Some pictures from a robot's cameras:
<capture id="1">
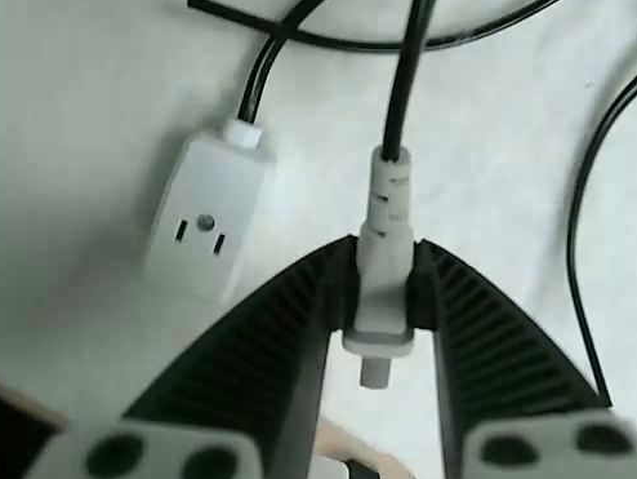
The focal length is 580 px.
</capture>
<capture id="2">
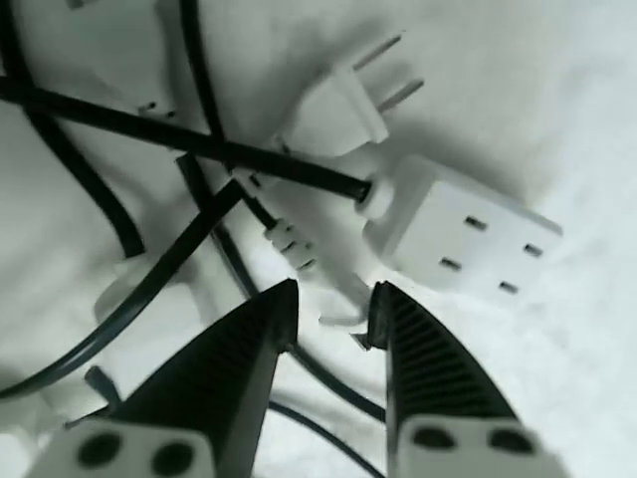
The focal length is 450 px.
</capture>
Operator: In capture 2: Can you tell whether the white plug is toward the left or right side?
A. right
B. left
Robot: A.
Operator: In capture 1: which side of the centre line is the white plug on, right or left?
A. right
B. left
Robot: B.
